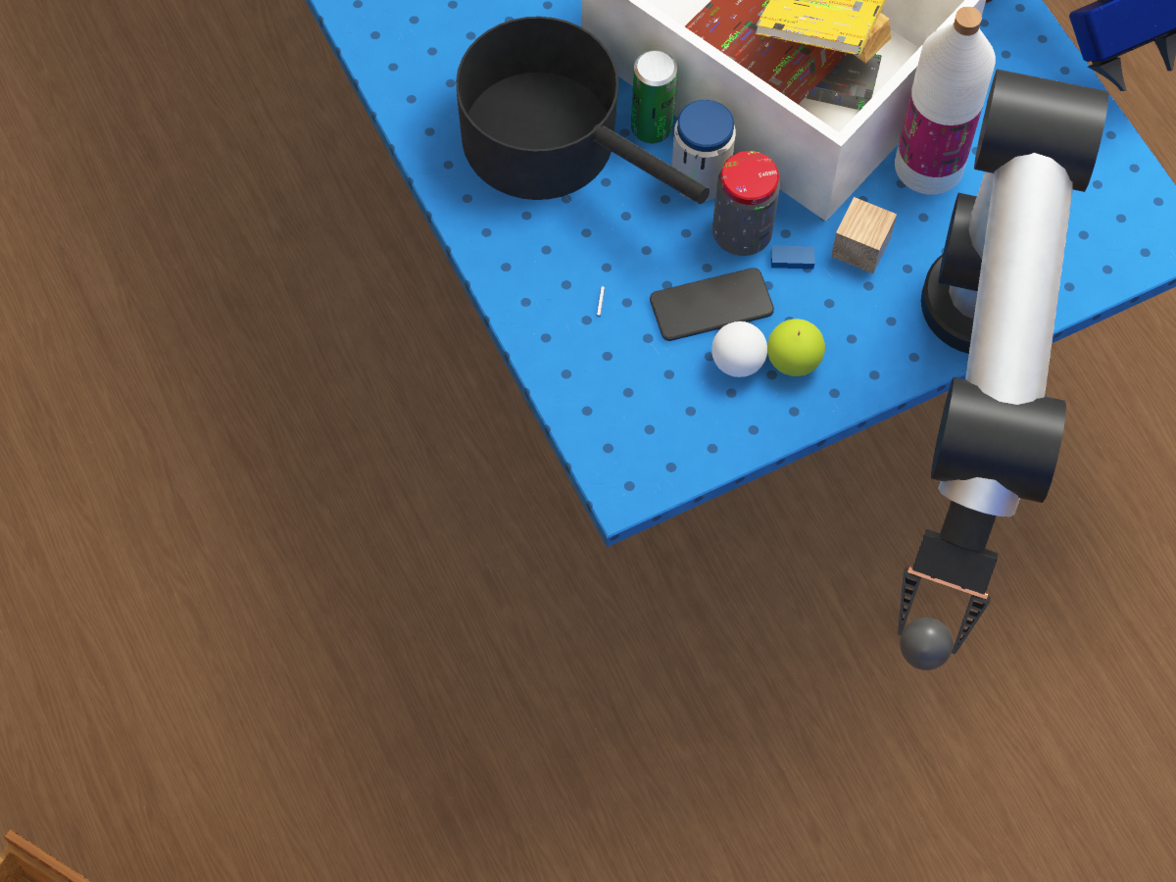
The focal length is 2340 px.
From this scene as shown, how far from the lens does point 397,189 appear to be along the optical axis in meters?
3.677

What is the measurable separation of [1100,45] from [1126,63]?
1.004 m

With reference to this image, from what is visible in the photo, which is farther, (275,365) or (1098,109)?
(275,365)

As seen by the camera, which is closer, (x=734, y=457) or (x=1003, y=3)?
(x=734, y=457)

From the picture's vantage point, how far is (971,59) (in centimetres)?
271.1

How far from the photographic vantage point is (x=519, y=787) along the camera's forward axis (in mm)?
3249

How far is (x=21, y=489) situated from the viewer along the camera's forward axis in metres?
3.439

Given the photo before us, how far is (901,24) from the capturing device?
3024mm

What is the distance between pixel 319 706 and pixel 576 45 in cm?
101.1

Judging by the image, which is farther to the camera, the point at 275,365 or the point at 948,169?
the point at 275,365

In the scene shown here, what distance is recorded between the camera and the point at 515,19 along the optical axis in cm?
290.9

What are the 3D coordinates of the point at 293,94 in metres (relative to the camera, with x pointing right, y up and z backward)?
(-0.473, 0.557, -3.754)

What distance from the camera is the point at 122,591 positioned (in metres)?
3.370

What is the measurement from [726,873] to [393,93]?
3.759 feet

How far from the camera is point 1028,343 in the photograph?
7.923 feet

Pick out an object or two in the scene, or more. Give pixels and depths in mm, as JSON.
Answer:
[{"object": "block", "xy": [792, 257], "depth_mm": 2881}, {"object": "box", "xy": [849, 82], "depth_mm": 2974}]

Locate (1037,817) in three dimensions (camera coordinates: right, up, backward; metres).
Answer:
(0.623, -0.523, -3.240)

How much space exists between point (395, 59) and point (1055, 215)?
3.205ft
